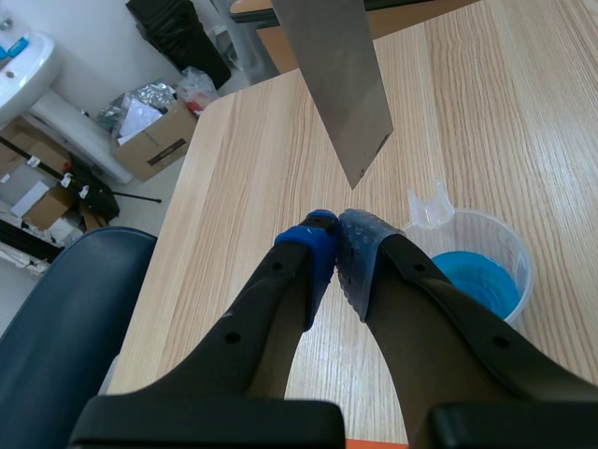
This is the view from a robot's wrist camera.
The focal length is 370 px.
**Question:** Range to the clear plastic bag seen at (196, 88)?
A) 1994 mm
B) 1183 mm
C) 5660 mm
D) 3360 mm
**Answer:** A)

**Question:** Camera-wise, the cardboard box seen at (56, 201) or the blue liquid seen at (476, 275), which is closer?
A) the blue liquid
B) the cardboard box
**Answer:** A)

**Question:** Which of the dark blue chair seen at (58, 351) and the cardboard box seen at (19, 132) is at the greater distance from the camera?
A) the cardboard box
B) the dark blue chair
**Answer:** A)

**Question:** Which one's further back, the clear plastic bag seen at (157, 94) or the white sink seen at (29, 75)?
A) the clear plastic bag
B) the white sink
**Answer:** A)

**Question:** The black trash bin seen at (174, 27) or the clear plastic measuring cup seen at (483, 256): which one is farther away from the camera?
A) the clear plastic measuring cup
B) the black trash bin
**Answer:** B)

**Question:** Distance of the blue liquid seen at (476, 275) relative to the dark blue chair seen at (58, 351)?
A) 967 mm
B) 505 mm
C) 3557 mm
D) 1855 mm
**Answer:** B)

